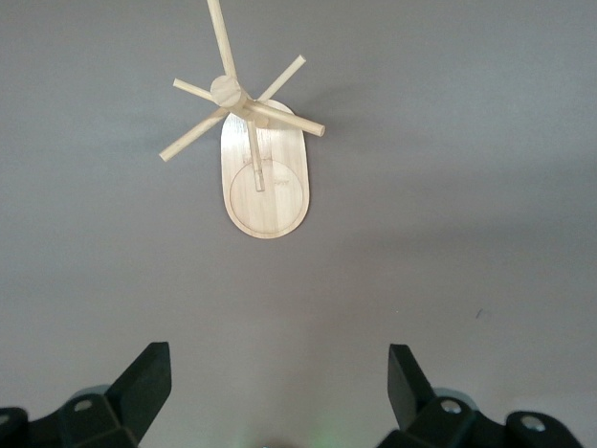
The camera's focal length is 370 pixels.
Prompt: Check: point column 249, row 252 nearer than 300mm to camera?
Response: no

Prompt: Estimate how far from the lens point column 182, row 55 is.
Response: Close to 57.4cm.

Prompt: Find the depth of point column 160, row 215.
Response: 62.1cm or so.

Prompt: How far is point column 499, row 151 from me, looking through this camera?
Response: Point column 499, row 151 sits about 59.9cm away.

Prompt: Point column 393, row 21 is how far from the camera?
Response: Approximately 56.4cm.

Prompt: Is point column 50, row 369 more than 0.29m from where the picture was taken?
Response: yes

